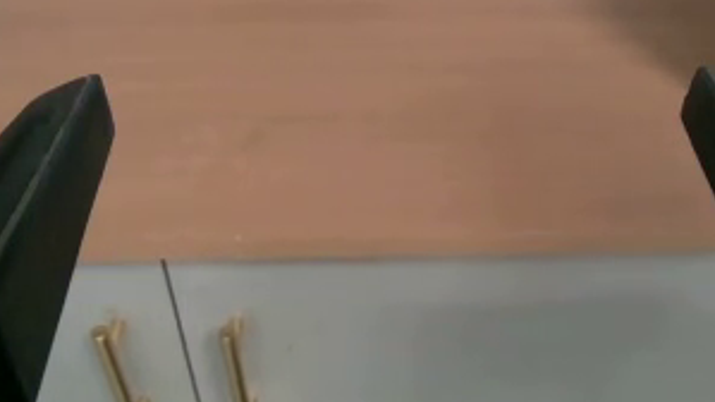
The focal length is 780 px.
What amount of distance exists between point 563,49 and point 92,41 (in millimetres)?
375

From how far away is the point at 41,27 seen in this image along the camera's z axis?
0.627m

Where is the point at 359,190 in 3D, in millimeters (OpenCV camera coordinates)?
(0, -7, 479)

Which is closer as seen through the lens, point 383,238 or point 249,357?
point 383,238

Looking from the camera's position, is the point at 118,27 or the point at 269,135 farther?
the point at 118,27

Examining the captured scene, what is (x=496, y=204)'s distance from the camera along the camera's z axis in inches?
18.52

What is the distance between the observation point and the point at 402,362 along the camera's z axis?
0.563 metres

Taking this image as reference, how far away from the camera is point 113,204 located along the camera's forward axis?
0.469 meters

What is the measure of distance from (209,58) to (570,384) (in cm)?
36.7

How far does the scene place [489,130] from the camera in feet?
1.713

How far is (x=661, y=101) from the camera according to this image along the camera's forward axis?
21.51 inches

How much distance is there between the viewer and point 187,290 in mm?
491

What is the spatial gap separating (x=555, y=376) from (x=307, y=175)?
0.246 m

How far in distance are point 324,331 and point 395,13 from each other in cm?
27.4

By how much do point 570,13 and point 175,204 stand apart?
0.370m

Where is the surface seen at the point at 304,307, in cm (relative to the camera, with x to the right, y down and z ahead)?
(-3.5, 6.8, 50.7)

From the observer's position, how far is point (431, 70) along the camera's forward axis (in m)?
0.576

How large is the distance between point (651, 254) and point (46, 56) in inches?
18.21

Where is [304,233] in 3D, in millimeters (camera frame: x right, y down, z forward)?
(-32, 18, 454)

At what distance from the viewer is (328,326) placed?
524 mm
